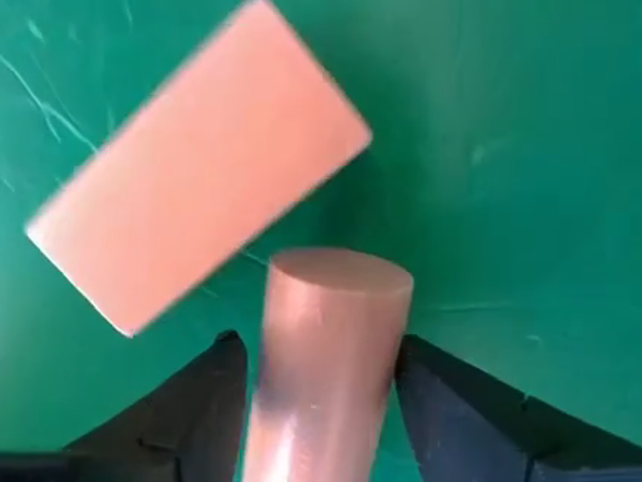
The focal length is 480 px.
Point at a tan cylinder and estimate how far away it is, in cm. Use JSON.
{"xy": [339, 293], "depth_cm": 8.2}
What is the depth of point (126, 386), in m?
0.13
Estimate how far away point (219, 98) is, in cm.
7.1
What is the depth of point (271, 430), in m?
0.10
